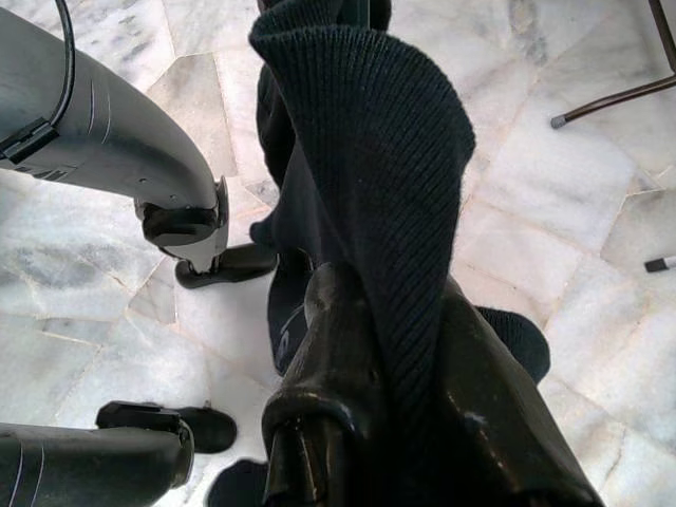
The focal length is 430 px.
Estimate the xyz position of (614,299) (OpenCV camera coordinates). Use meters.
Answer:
(0.553, 0.101, 0.845)

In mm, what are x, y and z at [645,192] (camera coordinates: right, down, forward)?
(673, -123, 922)

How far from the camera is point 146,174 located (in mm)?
338

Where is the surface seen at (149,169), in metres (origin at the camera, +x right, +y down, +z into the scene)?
(-0.148, -0.062, 0.334)

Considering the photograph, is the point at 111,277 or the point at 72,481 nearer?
the point at 72,481

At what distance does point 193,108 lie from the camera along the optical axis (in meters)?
0.938

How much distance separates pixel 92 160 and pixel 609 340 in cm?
90.7

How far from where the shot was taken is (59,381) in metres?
0.745

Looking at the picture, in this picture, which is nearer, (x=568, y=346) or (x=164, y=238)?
(x=164, y=238)

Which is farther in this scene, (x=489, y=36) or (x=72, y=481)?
(x=489, y=36)

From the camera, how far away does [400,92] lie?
0.062m

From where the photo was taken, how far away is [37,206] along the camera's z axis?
0.849 meters

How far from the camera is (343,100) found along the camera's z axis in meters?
0.066

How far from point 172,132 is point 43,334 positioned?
2.079 feet

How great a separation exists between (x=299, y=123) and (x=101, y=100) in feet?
0.851

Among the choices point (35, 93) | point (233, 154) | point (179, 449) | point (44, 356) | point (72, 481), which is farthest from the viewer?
point (233, 154)

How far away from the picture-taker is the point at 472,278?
84.7 centimetres

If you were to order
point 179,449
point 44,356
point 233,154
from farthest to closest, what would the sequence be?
1. point 233,154
2. point 44,356
3. point 179,449

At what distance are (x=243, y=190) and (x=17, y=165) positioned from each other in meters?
0.628

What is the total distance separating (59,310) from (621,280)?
109.6 cm

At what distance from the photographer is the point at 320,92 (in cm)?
6.6

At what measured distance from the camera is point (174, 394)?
74.1 cm

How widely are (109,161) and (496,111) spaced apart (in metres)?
0.890
